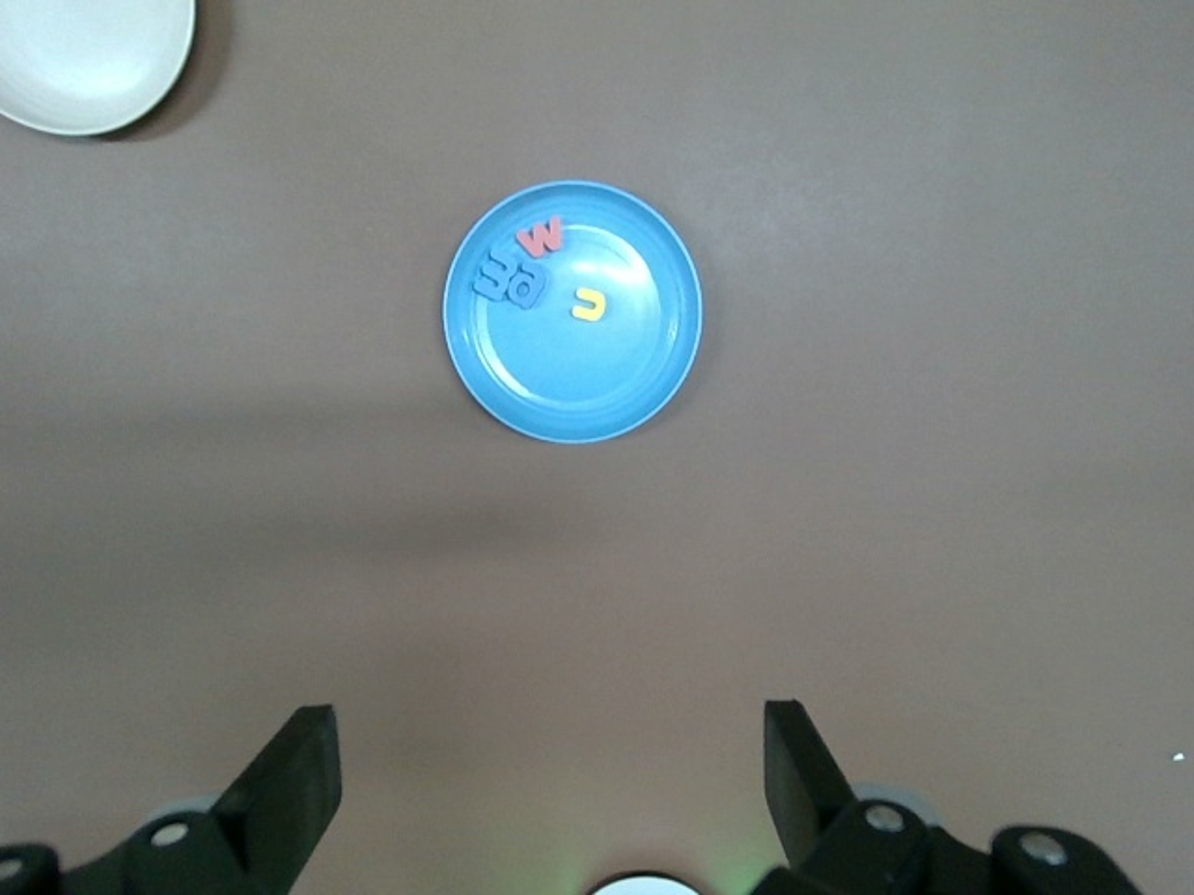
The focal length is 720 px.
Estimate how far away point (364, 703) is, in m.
0.649
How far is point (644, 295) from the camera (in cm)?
56.6
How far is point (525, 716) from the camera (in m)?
0.649
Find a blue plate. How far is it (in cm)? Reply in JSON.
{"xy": [573, 288], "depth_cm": 56.5}
